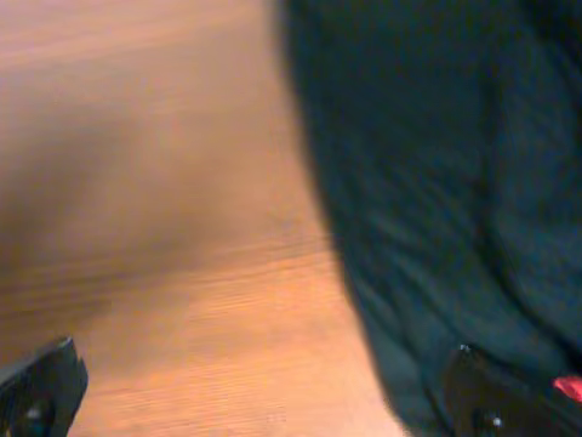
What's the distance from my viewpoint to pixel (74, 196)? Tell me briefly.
Roughly 33.6 centimetres from the viewpoint.
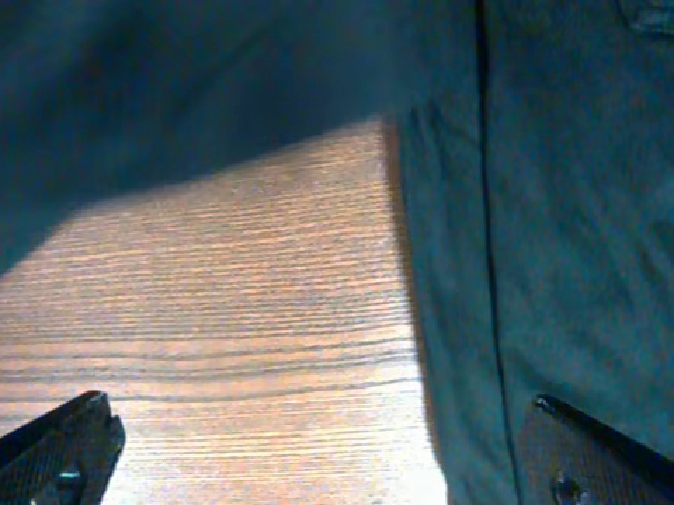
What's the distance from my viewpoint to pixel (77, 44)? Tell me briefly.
Roughly 17.6 centimetres from the viewpoint.
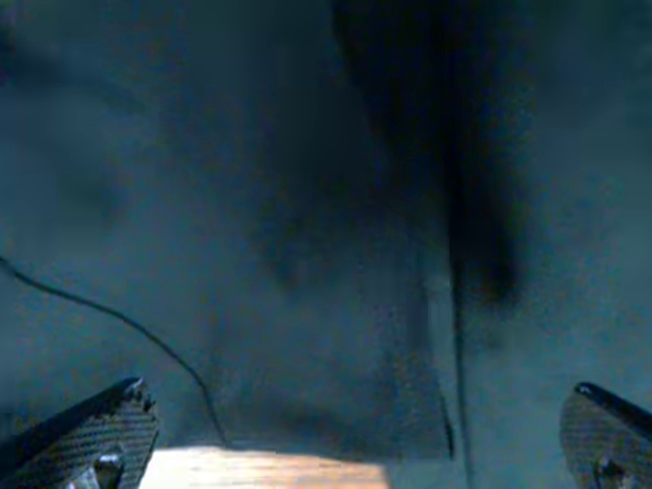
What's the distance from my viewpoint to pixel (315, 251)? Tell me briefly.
Roughly 12.4 centimetres from the viewpoint.
